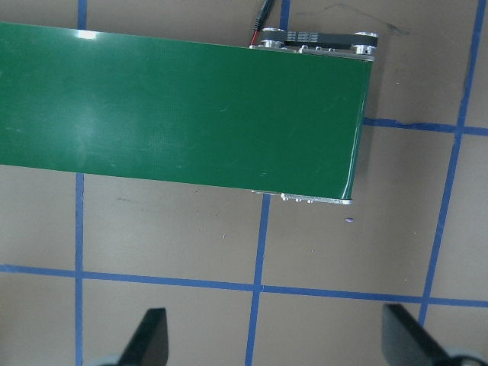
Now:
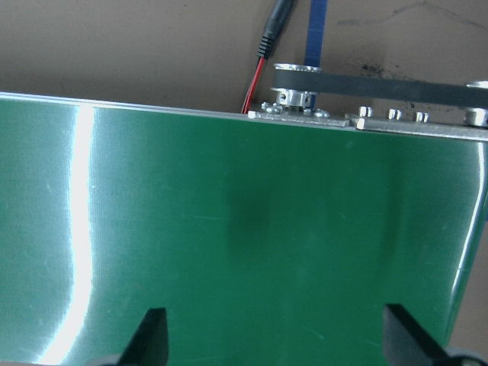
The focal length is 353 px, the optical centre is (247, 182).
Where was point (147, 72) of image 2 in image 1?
[195, 37]
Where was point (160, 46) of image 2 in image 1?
[202, 24]
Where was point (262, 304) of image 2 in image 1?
[256, 147]
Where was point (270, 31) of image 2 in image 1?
[260, 16]
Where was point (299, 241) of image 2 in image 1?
[275, 111]
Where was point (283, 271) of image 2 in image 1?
[267, 127]
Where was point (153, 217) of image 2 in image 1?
[203, 97]
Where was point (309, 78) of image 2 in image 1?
[279, 34]
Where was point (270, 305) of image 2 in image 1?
[260, 147]
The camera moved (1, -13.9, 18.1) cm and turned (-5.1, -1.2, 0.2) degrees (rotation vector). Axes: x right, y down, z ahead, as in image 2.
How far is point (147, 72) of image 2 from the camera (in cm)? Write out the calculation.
Same point in image 1: (195, 37)
Lens distortion: small
Corrected for the turn = (195, 37) rotated by (5.1, 1.2, -0.2) degrees = (200, -1)
Parallax in y = -1 - 72 = -73 px
Pixels from centre = -1 - 182 = -183 px
Depth = (focal length * move down - pixels from centre * move ahead) / parallax = (353 * (-13.9) - (-183) * 18.1) / (-73) = (-4906.7 - (-3312.3)) / (-73) = -1594.4 / (-73) = 21.8 cm
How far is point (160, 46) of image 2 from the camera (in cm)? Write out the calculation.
Same point in image 1: (202, 24)
Lens distortion: small
Corrected for the turn = (202, 24) rotated by (5.1, 1.2, -0.2) degrees = (207, -15)
Parallax in y = -15 - 46 = -61 px
Pixels from centre = -15 - 182 = -197 px
Depth = (focal length * move down - pixels from centre * move ahead) / parallax = (353 * (-13.9) - (-197) * 18.1) / (-61) = (-4906.7 - (-3565.7)) / (-61) = -1341 / (-61) = 22.0 cm
